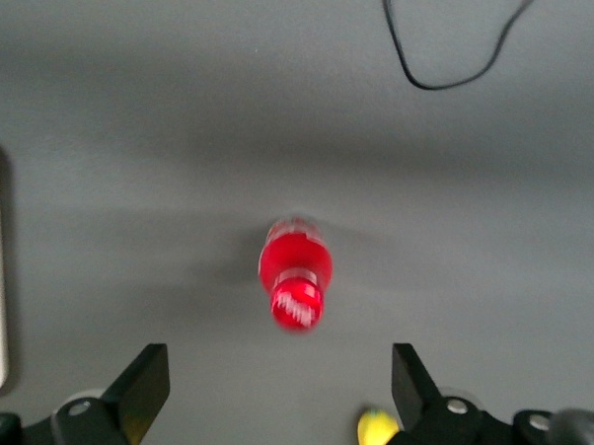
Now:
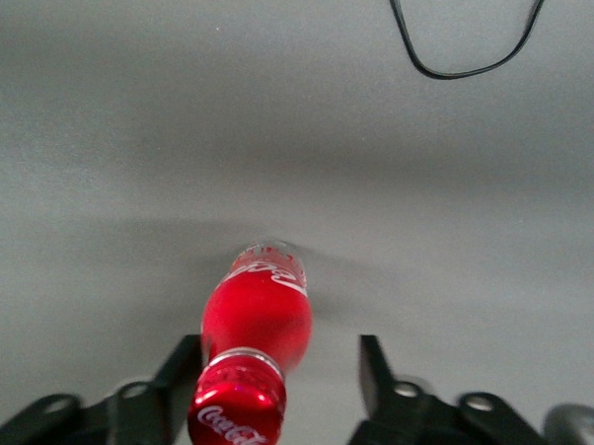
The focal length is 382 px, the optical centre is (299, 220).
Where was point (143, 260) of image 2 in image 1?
[197, 231]
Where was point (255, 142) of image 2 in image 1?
[284, 139]
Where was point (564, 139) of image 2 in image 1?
[526, 137]
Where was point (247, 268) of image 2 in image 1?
[287, 229]
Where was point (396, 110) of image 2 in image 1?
[393, 114]
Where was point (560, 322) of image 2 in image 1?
[521, 281]
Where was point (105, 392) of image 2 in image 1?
[166, 333]
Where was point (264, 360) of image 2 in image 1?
[313, 274]
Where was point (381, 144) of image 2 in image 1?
[382, 141]
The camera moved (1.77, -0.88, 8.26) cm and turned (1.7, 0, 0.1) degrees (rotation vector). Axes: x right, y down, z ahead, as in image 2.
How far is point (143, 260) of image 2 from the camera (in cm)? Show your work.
Same point in image 1: (197, 231)
Lens distortion: small
Without the rotation = (197, 231) rotated by (-1.7, 0, -0.1) degrees = (197, 243)
Shift in x = 197 − 143 = 54 px
Pixels from centre = 197 − 299 = -102 px
Depth = (focal length × move right − pixels from centre × move ahead) / shift = (382 × 1.77 − (-102) × 8.26) / 54 = (676.14 − (-842.52)) / 54 = 1518.66 / 54 = 28.1 cm
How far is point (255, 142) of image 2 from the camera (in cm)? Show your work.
Same point in image 1: (284, 139)
Lens distortion: small
Without the rotation = (284, 139) rotated by (-1.7, 0, -0.1) degrees = (284, 151)
Shift in x = 284 − 255 = 29 px
Pixels from centre = 284 − 299 = -15 px
Depth = (focal length × move right − pixels from centre × move ahead) / shift = (382 × 1.77 − (-15) × 8.26) / 29 = (676.14 − (-123.9)) / 29 = 800.04 / 29 = 27.6 cm
